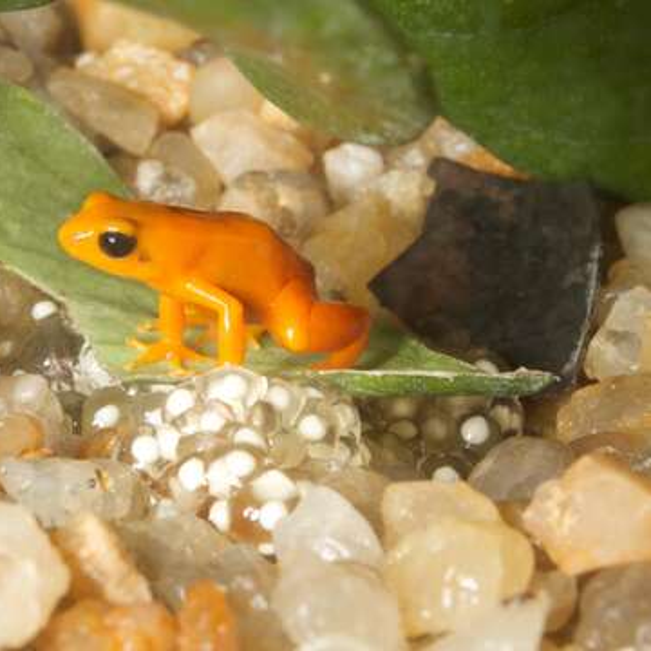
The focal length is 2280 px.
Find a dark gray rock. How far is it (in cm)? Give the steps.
Pixel: (501, 268)
Edges: (395, 261), (597, 283)
Size in the image = sqrt((597 - 395)**2 + (283 - 261)**2) = 203 px
True size ~ 1.6 cm
Distance from the camera = focal length * true size / size in the image = 2280 * 1.6 / 203 = 18.0 cm
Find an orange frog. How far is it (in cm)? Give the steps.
Pixel: (214, 279)
Edges: (69, 221), (366, 340)
Size in the image = sqrt((366 - 69)**2 + (340 - 221)**2) = 320 px
True size ~ 2.4 cm
Distance from the camera = focal length * true size / size in the image = 2280 * 2.4 / 320 = 17.1 cm
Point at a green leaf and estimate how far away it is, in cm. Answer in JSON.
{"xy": [47, 179], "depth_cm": 17.4}
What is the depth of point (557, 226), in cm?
18.1
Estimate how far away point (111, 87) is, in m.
0.202
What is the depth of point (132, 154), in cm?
20.1
